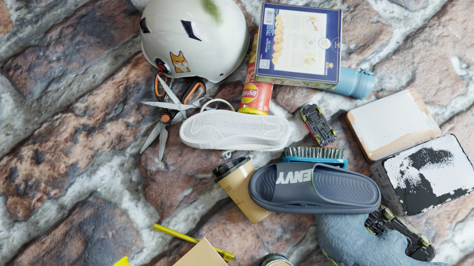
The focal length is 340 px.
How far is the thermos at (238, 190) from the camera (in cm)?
73.3
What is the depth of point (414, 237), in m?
0.692
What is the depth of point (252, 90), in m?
0.761
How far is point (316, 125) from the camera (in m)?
0.769
